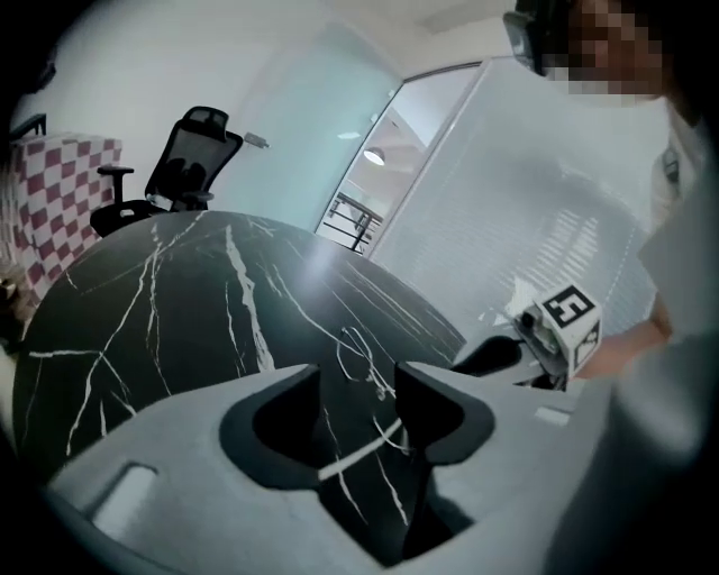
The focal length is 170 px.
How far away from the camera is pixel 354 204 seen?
6.519 ft

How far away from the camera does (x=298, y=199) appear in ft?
4.69

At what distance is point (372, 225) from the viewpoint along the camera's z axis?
7.504ft

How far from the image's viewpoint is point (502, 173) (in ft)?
1.62

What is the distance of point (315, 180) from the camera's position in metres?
1.40

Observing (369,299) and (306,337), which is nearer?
(306,337)

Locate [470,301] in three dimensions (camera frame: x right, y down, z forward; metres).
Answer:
(0.405, 0.061, 0.553)

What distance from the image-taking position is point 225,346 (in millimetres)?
120

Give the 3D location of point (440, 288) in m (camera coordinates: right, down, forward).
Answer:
(0.330, 0.013, 0.643)

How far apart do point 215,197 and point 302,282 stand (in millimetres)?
1491

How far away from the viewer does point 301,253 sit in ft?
1.25

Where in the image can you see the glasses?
(369, 357)

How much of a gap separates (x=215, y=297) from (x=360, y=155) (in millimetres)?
1842

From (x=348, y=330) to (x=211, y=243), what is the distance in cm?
26.1

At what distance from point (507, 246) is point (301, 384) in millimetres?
712

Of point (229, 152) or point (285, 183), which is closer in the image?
point (229, 152)

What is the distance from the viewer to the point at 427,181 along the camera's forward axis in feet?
2.50

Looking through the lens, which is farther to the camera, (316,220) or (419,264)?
(316,220)
